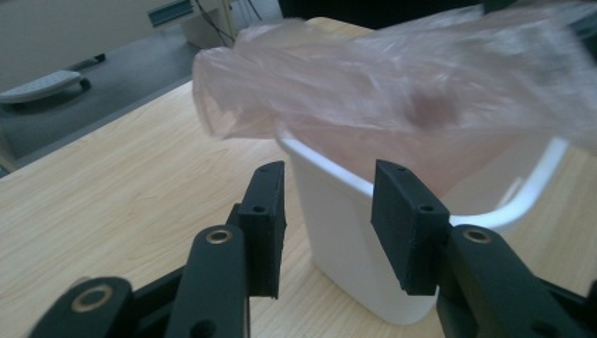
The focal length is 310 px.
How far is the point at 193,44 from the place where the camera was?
6.775 feet

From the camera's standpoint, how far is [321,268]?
0.25 m

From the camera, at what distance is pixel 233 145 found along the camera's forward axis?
387mm

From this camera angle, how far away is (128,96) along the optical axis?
1689 millimetres

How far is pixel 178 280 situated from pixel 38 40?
156.3 centimetres

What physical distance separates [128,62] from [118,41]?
0.69 meters

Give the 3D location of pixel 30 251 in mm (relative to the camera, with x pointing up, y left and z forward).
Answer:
(-84, 269, 305)

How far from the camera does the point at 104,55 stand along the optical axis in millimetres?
2056

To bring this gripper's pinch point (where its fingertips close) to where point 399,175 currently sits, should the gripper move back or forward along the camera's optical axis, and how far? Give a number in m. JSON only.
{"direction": "back", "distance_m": 0.023}

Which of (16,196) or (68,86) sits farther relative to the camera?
(68,86)

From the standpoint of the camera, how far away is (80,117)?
1586 mm

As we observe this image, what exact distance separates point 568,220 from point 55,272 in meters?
0.48

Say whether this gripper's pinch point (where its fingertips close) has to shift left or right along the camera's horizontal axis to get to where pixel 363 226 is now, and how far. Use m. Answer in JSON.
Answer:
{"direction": "right", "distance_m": 0.024}

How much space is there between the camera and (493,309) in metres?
0.05

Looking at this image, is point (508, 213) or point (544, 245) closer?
point (508, 213)

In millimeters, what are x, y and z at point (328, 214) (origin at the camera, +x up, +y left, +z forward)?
(-28, -19, 182)

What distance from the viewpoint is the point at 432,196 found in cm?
7.8

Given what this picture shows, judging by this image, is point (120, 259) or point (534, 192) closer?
point (534, 192)

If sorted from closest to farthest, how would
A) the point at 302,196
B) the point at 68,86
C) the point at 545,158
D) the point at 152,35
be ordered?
the point at 545,158, the point at 302,196, the point at 68,86, the point at 152,35

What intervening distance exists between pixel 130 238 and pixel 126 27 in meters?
1.39

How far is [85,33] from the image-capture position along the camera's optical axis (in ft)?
4.13

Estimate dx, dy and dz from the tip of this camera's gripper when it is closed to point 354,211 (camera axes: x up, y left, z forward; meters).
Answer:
(-0.016, -0.018, 0.045)

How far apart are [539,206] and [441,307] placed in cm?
29.3

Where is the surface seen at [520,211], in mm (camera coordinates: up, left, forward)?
(-15, -76, 104)

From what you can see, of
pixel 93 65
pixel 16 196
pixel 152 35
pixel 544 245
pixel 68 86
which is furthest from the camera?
pixel 152 35

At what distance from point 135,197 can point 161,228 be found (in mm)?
61

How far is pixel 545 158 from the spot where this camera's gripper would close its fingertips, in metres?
0.09
